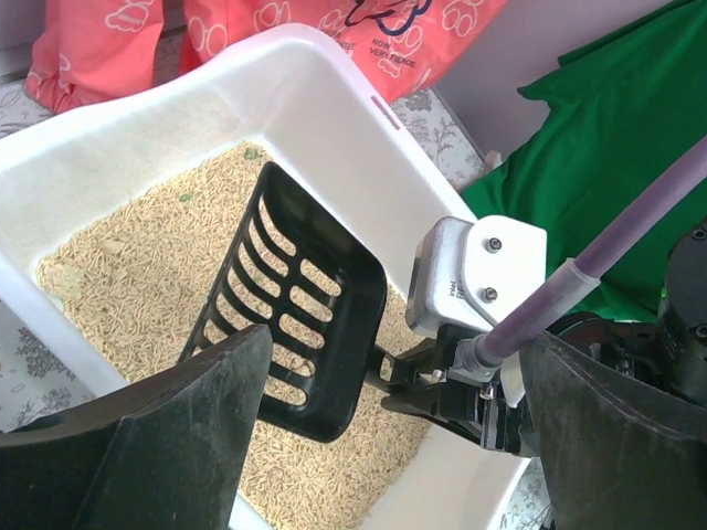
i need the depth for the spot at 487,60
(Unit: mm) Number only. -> 650
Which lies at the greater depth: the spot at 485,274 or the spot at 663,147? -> spot at 663,147
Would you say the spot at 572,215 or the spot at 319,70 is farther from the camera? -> spot at 572,215
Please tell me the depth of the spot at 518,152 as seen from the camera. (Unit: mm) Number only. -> 641
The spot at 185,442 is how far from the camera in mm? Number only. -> 94
